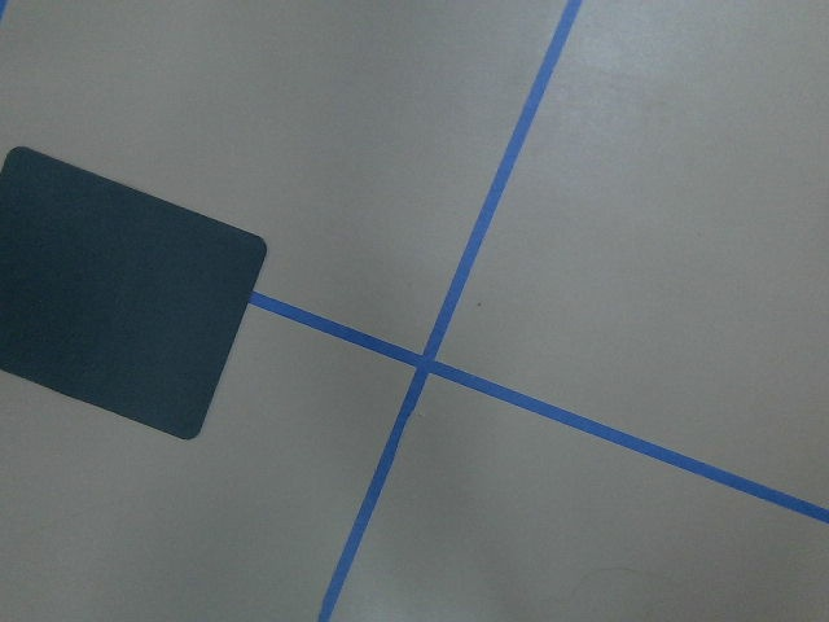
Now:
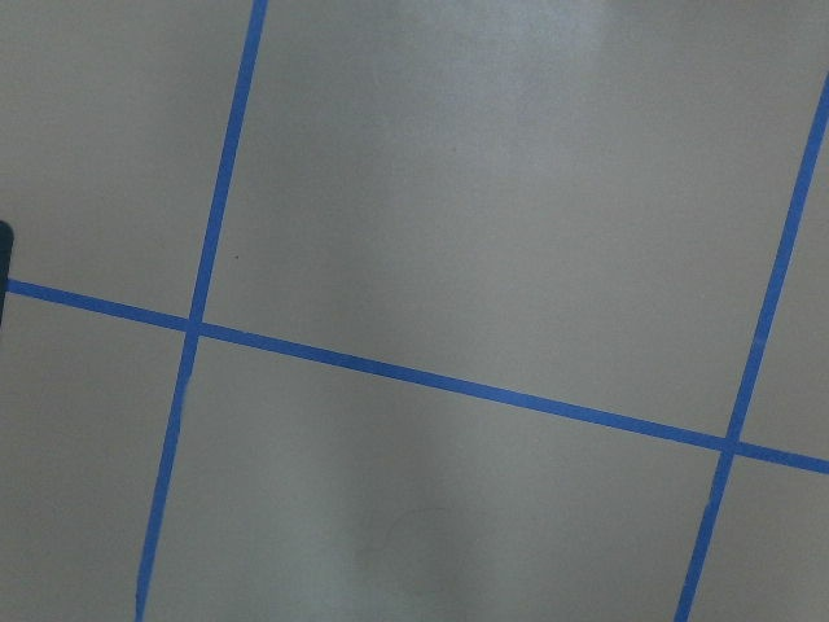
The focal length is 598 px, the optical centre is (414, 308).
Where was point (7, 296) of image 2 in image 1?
[247, 307]
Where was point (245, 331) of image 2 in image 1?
[474, 375]
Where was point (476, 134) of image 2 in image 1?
[722, 224]
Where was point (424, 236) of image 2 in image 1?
[659, 311]
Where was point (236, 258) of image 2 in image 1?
[478, 305]
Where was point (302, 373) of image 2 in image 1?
[521, 423]
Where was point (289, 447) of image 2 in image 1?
[496, 492]
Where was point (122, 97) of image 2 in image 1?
[396, 138]
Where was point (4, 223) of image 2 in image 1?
[261, 239]
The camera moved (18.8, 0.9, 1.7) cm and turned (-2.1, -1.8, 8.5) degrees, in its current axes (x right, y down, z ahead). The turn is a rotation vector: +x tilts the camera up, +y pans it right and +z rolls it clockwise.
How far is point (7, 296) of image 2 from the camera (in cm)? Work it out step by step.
In image 1: (247, 307)
Lens distortion: small
Without the rotation = (247, 307) rotated by (2.1, 1.8, -8.5) degrees = (267, 308)
Shift in x = 267 - 7 = 260 px
Pixels from centre = 267 - 414 = -147 px
Depth = (focal length × move right - pixels from centre × move ahead) / shift = (598 × 18.8 - (-147) × 1.7) / 260 = (11242.4 - (-249.9)) / 260 = 11492.3 / 260 = 44.2 cm
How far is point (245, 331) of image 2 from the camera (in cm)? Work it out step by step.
In image 1: (474, 375)
Lens distortion: small
Without the rotation = (474, 375) rotated by (2.1, 1.8, -8.5) degrees = (500, 342)
Shift in x = 500 - 245 = 255 px
Pixels from centre = 500 - 414 = 86 px
Depth = (focal length × move right - pixels from centre × move ahead) / shift = (598 × 18.8 - 86 × 1.7) / 255 = (11242.4 - 146.2) / 255 = 11096.2 / 255 = 43.5 cm
